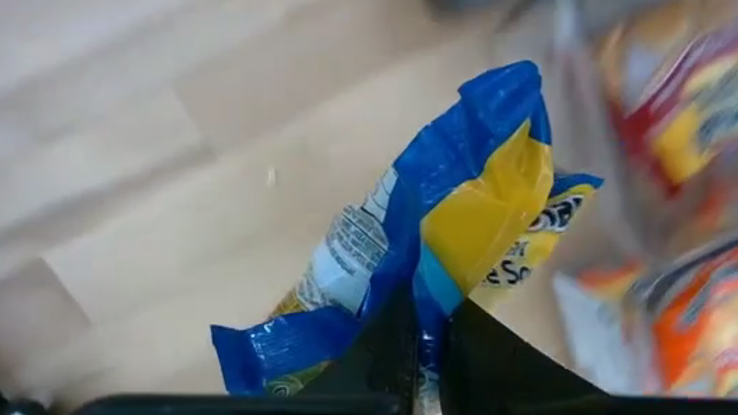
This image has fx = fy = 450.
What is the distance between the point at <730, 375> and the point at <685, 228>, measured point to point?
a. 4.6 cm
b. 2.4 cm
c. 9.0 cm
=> c
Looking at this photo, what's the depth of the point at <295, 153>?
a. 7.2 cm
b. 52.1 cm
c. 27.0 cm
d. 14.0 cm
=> c
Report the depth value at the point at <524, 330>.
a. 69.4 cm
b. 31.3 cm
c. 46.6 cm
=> b
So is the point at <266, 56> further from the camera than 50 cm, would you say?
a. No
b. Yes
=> a
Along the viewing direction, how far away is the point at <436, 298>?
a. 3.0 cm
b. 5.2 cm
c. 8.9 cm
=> c
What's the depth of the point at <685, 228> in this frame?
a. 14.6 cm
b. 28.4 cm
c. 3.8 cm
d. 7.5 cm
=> b
